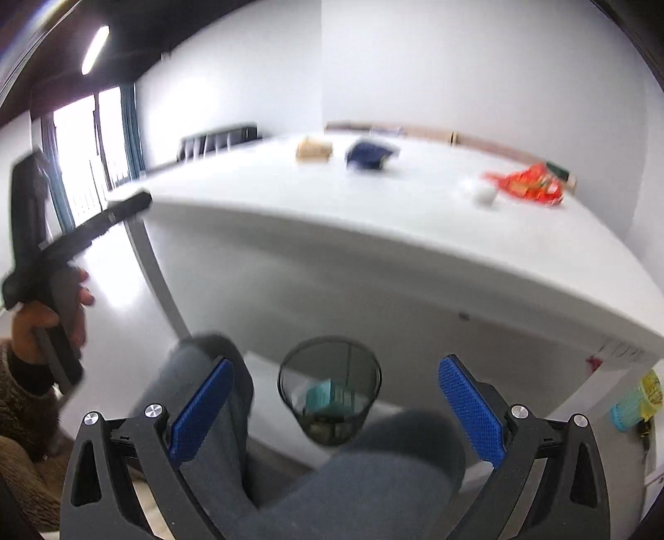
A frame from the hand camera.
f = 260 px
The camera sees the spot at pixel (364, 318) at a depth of 116 cm.
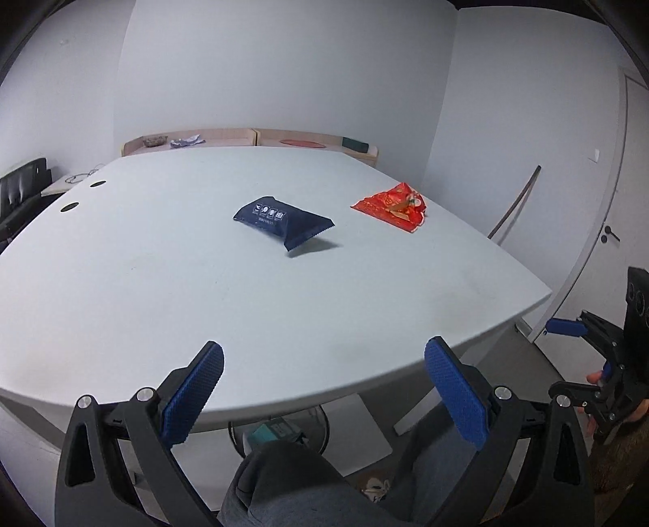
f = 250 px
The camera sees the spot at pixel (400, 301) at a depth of 28 cm.
